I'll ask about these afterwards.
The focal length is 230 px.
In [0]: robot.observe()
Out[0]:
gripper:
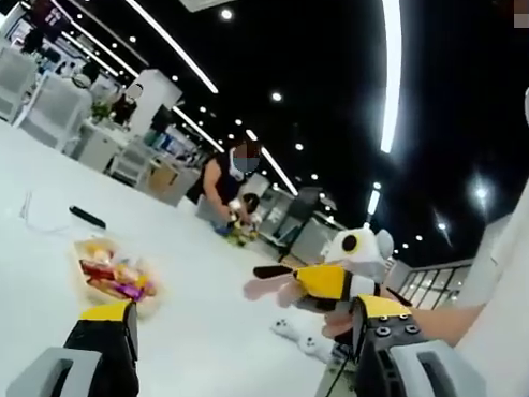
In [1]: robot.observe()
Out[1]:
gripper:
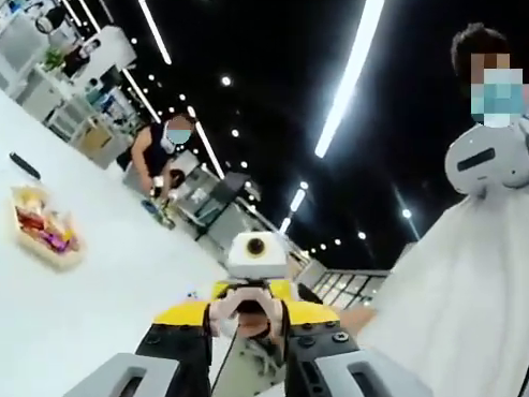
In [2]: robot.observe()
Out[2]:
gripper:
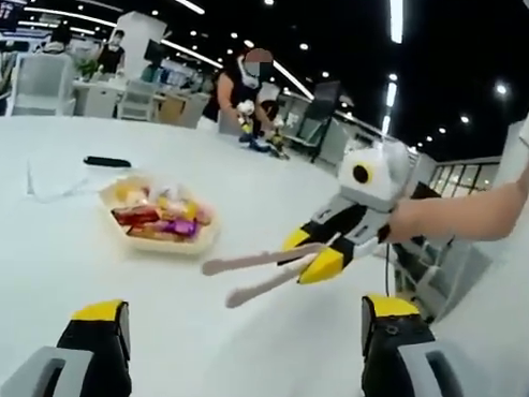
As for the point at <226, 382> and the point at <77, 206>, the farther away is the point at <77, 206>.
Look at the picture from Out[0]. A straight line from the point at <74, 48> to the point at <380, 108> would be 22 feet long.
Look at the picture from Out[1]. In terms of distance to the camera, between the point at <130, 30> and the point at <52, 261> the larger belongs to the point at <130, 30>.
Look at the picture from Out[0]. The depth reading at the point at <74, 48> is 10 feet.
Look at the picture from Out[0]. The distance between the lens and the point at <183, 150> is 16 feet.
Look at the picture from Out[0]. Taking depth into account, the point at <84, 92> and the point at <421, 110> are 11 feet apart.
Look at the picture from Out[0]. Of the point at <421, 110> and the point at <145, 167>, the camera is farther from the point at <145, 167>.
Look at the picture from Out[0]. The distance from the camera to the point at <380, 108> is 9 feet.
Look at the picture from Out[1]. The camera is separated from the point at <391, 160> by 9 feet.
